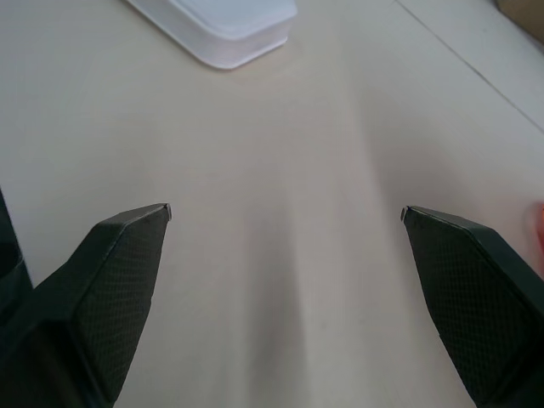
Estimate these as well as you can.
The surface at (361, 251) sits 17.2 cm from the camera.
The distance from the camera to the surface at (320, 360) is 13.7 cm.
The surface at (319, 223) appears at a camera distance of 17.5 cm.
The distance from the camera to the surface at (250, 17) exceeds that to the surface at (155, 264) by 9.9 cm.
